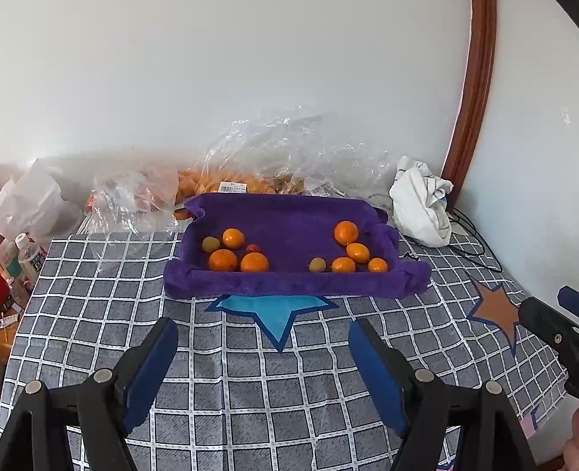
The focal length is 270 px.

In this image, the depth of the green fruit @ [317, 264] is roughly 39 cm.
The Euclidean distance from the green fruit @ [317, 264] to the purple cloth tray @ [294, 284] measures 5 cm.
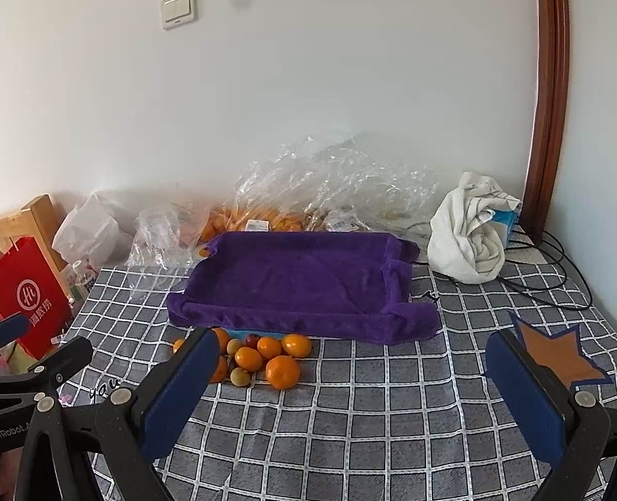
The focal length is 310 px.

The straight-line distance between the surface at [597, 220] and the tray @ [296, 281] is 58 cm.
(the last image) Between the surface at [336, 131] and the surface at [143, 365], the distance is 57 cm.
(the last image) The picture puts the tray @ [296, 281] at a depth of 52 cm.
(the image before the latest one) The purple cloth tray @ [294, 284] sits 36 cm from the camera.
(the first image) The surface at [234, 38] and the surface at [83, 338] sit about 59 cm from each other.
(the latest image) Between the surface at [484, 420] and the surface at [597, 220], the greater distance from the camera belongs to the surface at [597, 220].
